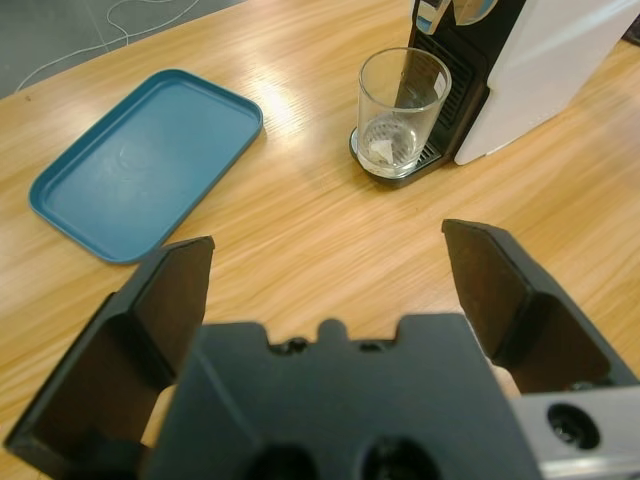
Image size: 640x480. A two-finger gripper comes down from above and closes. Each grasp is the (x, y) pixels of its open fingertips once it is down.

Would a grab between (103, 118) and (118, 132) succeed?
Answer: Yes

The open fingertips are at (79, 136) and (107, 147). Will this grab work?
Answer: Yes

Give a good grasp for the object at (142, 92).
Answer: [[209, 173], [227, 186]]

